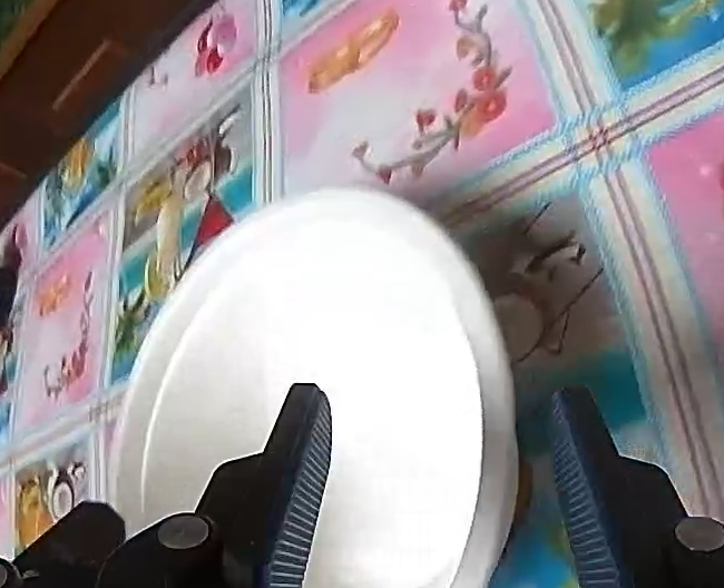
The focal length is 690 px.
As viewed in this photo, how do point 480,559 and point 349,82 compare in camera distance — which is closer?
point 480,559

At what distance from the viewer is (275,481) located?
9.8cm

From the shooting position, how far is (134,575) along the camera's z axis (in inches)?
2.94

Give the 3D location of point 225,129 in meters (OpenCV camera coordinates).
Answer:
(-0.072, -0.084, 0.346)

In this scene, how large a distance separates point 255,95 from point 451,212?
15.9 cm

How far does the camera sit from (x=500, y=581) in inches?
6.74

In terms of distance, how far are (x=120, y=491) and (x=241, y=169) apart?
6.61 inches

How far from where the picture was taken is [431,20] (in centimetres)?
26.2

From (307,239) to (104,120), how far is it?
0.353 metres

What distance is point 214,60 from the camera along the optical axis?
15.18 inches

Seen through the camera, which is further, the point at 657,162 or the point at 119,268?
the point at 119,268

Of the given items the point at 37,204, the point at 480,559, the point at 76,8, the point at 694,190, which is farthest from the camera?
the point at 76,8

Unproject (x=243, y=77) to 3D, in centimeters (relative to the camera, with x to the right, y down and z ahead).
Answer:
(-6.5, -11.5, 35.3)

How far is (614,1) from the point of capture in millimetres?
201

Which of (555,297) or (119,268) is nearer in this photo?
(555,297)

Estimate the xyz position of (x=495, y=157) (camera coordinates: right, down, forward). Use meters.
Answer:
(0.043, -0.044, 0.217)

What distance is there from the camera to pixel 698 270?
0.523 feet

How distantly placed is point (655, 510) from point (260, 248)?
0.149m

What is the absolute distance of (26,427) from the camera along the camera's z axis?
1.405 feet

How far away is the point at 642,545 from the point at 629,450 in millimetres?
88

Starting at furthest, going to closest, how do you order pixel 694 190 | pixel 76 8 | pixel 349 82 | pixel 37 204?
pixel 76 8 → pixel 37 204 → pixel 349 82 → pixel 694 190

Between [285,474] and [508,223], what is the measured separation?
0.130 metres

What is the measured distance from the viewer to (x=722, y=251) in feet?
0.511
